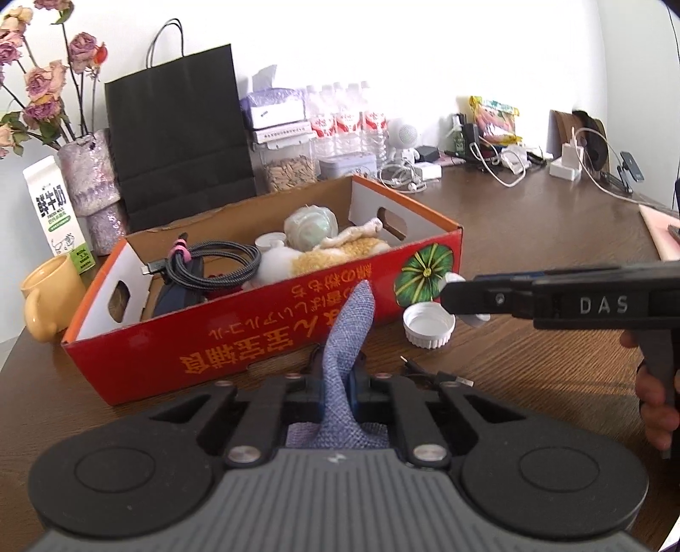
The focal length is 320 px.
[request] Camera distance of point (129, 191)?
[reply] Relative to the camera, point (129, 191) sits at a depth of 0.482 m.
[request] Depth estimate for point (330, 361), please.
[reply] Point (330, 361) sits 0.123 m from the camera.
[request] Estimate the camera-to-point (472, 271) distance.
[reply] Point (472, 271) sits 0.320 m from the camera.
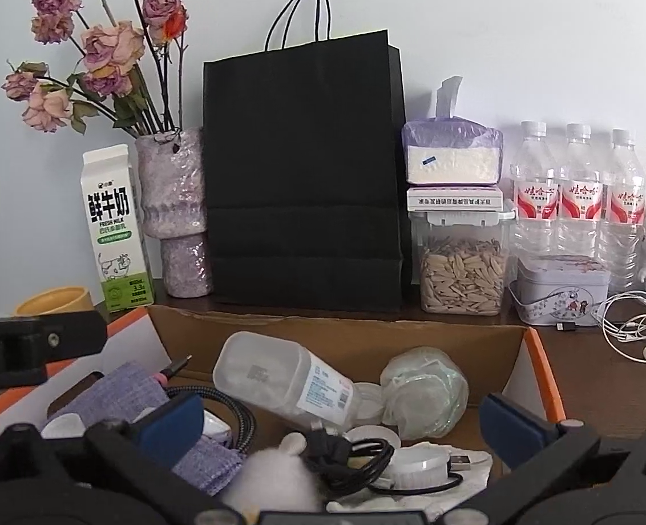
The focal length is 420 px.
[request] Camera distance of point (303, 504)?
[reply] Relative to the camera, point (303, 504) sits at a depth of 0.166 m.
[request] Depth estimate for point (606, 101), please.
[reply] Point (606, 101) sits 0.449 m from the camera.
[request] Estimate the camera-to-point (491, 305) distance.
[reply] Point (491, 305) sits 0.460 m from the camera.
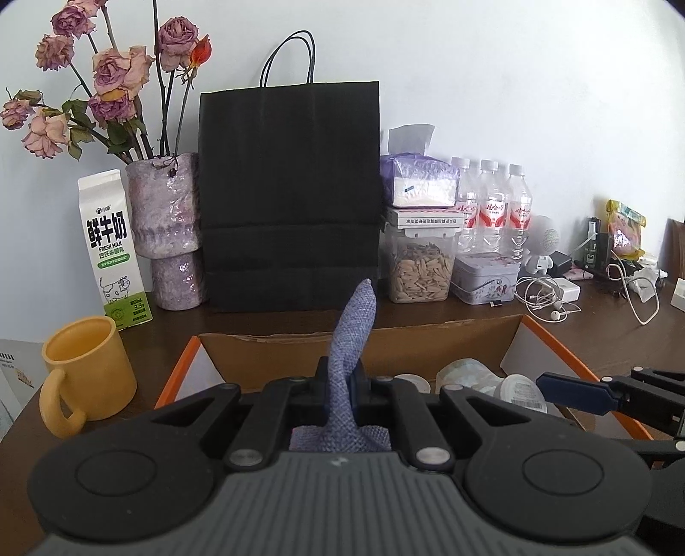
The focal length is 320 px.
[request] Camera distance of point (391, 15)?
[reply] Relative to the camera, point (391, 15) sits at a depth of 0.411 m.
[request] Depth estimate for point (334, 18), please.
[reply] Point (334, 18) sits 0.408 m from the camera.
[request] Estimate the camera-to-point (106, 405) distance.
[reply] Point (106, 405) sits 0.242 m from the camera.
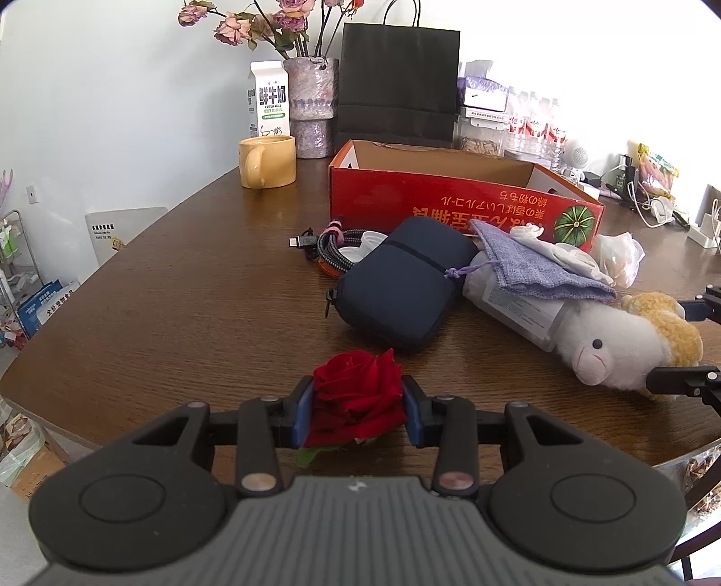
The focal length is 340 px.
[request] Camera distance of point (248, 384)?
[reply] Relative to the camera, point (248, 384) sits at a depth of 0.189 m.
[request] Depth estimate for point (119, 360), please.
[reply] Point (119, 360) sits 0.194 m from the camera.
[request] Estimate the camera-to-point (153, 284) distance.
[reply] Point (153, 284) sits 0.275 m from the camera.
